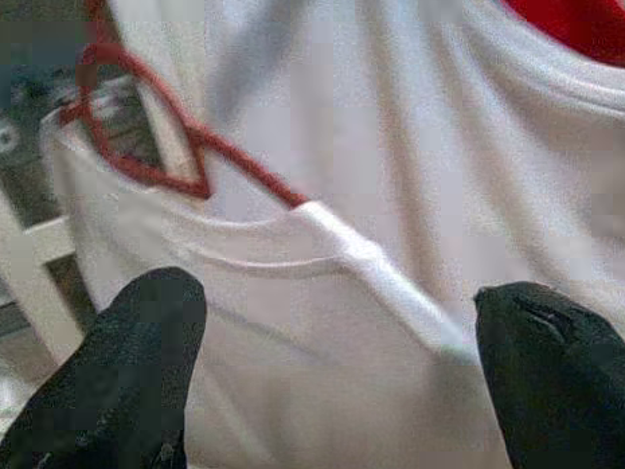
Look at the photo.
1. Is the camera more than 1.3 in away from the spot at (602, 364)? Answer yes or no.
yes
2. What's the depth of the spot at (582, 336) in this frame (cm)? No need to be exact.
7
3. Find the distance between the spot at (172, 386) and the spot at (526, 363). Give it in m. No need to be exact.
0.05
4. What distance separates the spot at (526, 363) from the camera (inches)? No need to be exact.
3
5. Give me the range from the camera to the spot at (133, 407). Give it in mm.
65
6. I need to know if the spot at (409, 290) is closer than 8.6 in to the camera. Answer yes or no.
yes
